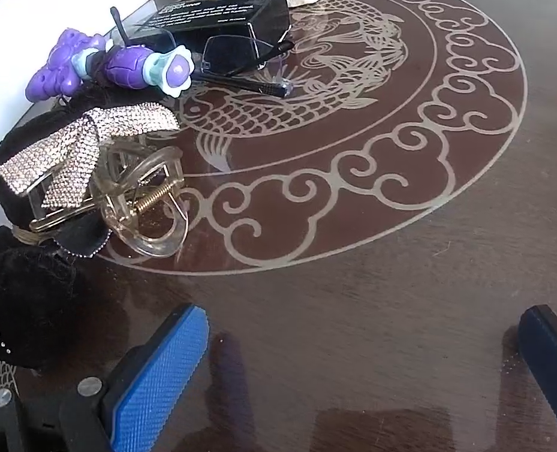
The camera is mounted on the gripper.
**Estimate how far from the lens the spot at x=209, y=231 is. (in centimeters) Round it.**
Maybe 15 cm.

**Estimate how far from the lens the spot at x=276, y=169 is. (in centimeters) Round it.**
Around 17 cm.

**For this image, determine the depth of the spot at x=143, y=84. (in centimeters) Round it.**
17 cm from the camera.

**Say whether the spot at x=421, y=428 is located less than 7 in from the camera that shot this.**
yes

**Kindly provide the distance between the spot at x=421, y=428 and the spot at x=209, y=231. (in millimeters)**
roughly 110 mm

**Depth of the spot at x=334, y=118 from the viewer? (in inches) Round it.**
The camera is 7 in from the spot at x=334, y=118.

